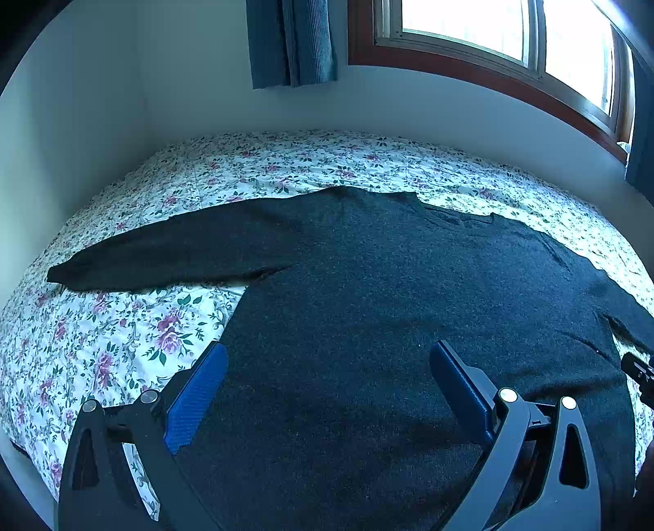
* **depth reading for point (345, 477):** 12 centimeters
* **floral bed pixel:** (122, 334)
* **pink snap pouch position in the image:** No pink snap pouch in this image
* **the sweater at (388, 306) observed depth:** 23 centimeters
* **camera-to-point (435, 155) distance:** 56 centimeters
